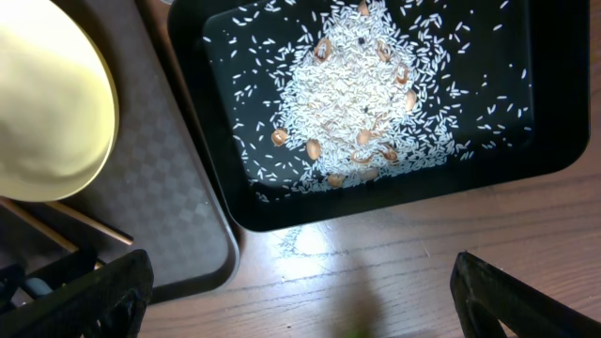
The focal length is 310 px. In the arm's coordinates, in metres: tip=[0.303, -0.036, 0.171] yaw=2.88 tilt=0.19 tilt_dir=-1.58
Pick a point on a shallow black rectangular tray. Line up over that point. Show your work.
Shallow black rectangular tray: pixel (554, 145)
Going straight down, the gripper lands at: (308, 156)
Offset right in the picture ≈ 0.192 m
Offset up in the picture ≈ 0.016 m
Picture right, in the arm's axes = (cos(yaw), sin(yaw)) = (cos(2.88), sin(2.88)) = (-0.966, 0.259)
Picture up, in the arm's axes = (-sin(yaw), cos(yaw)) = (-0.259, -0.966)
Move = offset right · picture right + offset up · picture up = 0.192 · (-0.966, 0.259) + 0.016 · (-0.259, -0.966) = (-0.190, 0.034) m
Target = tip + move = (0.303, -0.036) + (-0.190, 0.034) = (0.113, -0.002) m
Length of the move = √((-0.190)² + 0.034²) = 0.193 m
Lined up to begin with (within 0.02 m)? 0.193 ≥ 0.02, so no
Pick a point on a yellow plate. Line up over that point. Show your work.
Yellow plate: pixel (59, 109)
Going straight down, the gripper lands at: (308, 156)
Offset right in the picture ≈ -0.225 m
Offset up in the picture ≈ 0.041 m
Picture right, in the arm's axes = (cos(yaw), sin(yaw)) = (cos(2.88), sin(2.88)) = (-0.966, 0.259)
Picture up, in the arm's axes = (-sin(yaw), cos(yaw)) = (-0.259, -0.966)
Move = offset right · picture right + offset up · picture up = -0.225 · (-0.966, 0.259) + 0.041 · (-0.259, -0.966) = (0.207, -0.098) m
Target = tip + move = (0.303, -0.036) + (0.207, -0.098) = (0.510, -0.134) m
Length of the move = √(0.207² + (-0.098)²) = 0.229 m
Lined up to begin with (within 0.02 m)? 0.229 ≥ 0.02, so no
